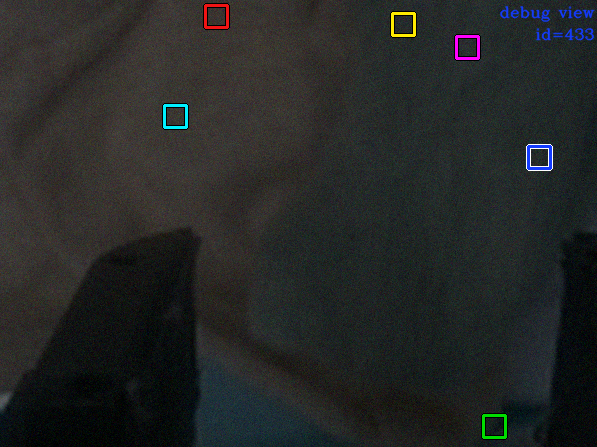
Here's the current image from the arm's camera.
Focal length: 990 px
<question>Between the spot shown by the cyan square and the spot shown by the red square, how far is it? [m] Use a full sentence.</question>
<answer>The vector from the spot shown by the red square to the spot shown by the cyan square has a length of 0.019 metres.</answer>
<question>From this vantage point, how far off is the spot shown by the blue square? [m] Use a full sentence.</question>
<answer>In this image, the depth of the spot shown by the blue square is roughly 0.144 metres.</answer>
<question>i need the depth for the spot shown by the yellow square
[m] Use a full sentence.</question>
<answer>The distance between the lens and the spot shown by the yellow square is 0.151 metres.</answer>
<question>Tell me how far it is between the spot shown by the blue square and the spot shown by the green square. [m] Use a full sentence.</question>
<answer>From the spot shown by the blue square to the spot shown by the green square it is 0.058 metres.</answer>
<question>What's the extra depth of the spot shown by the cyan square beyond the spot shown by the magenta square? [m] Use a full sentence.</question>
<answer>Depth-wise, the spot shown by the cyan square exceeds the spot shown by the magenta square by 0.035 metres.</answer>
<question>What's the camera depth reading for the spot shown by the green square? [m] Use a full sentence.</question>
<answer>From the lens, the spot shown by the green square is about 0.179 metres away.</answer>
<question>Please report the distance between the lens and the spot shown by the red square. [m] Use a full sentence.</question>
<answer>The distance between the camera and the spot shown by the red square comes out to 0.178 metres.</answer>
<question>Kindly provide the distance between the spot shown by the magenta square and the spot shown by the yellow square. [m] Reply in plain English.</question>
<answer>Straight-line distance, the spot shown by the magenta square to the spot shown by the yellow square: 0.011 metres.</answer>
